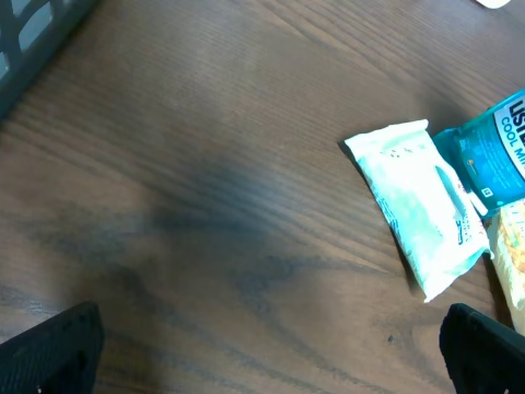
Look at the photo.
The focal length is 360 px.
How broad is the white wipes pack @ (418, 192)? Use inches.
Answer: The white wipes pack @ (418, 192) is approximately 2.2 inches in width.
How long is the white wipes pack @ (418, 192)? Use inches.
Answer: At its longest, the white wipes pack @ (418, 192) measures roughly 4.5 inches.
